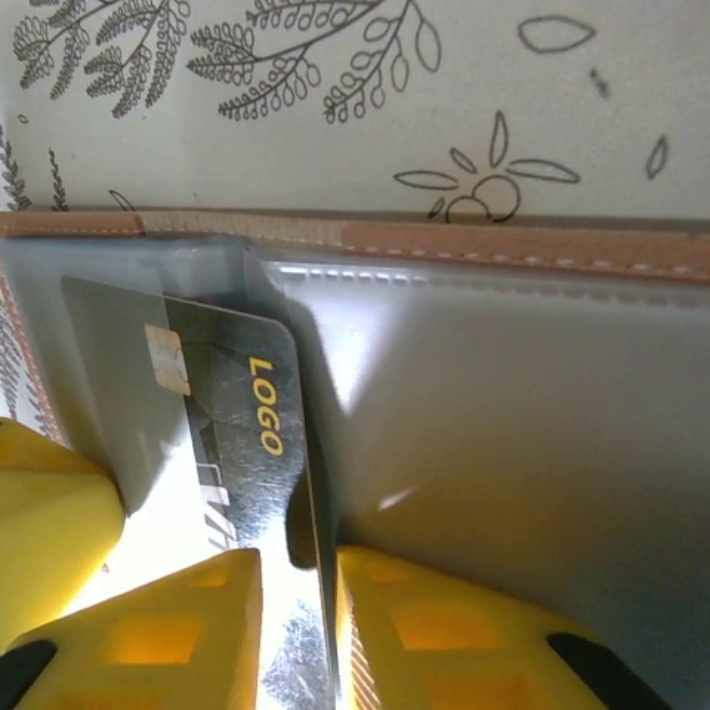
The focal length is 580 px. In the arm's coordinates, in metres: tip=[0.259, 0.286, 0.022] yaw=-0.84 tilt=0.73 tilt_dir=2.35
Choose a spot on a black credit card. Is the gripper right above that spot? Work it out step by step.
Black credit card: pixel (235, 416)
Going straight down, the gripper lands at: (304, 569)
Gap right in the picture: about -0.013 m
Gap up in the picture: about 0.025 m
Picture right, in the arm's axes = (cos(yaw), sin(yaw)) = (cos(-0.84), sin(-0.84)) = (0.667, -0.745)
Picture up, in the arm's axes = (-sin(yaw), cos(yaw)) = (0.745, 0.667)
Move = gap right * picture right + gap up * picture up = -0.013 * (0.667, -0.745) + 0.025 * (0.745, 0.667) = (0.010, 0.026) m
New position = tip + move = (0.259, 0.286) + (0.010, 0.026) = (0.269, 0.312) m
Distance to move = sqrt(0.010^2 + 0.026^2) = 0.028 m
Lined up (within 0.02 m)? 0.028 >= 0.02, so no
